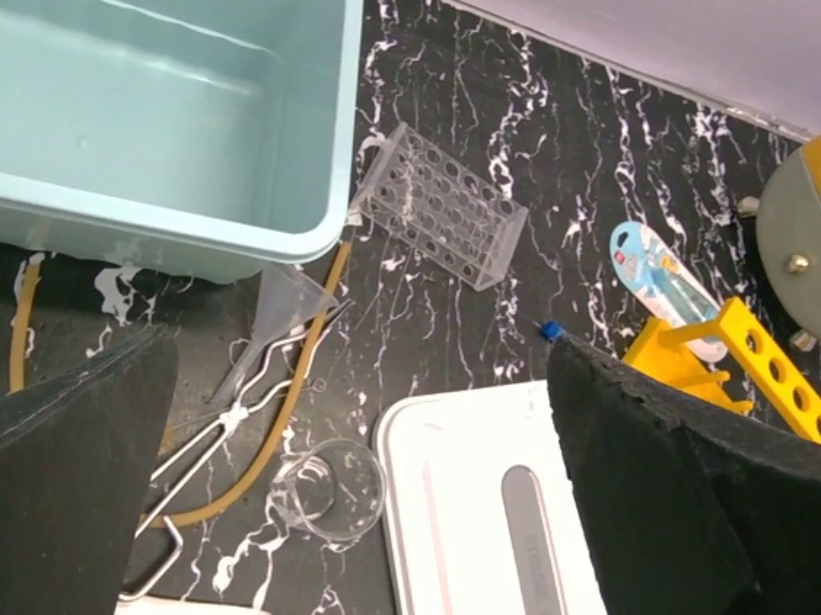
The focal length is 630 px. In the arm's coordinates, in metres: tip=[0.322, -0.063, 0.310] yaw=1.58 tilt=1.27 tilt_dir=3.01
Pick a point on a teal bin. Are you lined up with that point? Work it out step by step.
Teal bin: at (199, 228)
Where the gripper would land if it went straight down: (171, 446)
Offset right in the picture ≈ -0.017 m (as if seen from straight overhead; perspective puts the point's pixel right of the landing spot)
Offset up in the picture ≈ 0.088 m
Picture right, in the arm's axes = (cos(yaw), sin(yaw)) = (cos(1.58), sin(1.58)) = (-0.009, 1.000)
Picture up, in the arm's axes = (-sin(yaw), cos(yaw)) = (-1.000, -0.009)
Move = offset right · picture right + offset up · picture up = -0.017 · (-0.009, 1.000) + 0.088 · (-1.000, -0.009) = (-0.088, -0.018) m
Goal = tip + move = (0.322, -0.063) + (-0.088, -0.018) = (0.234, -0.081) m
Distance to move = √((-0.088)² + (-0.018)²) = 0.090 m
Lined up (within 0.02 m)? 0.090 ≥ 0.02, so no
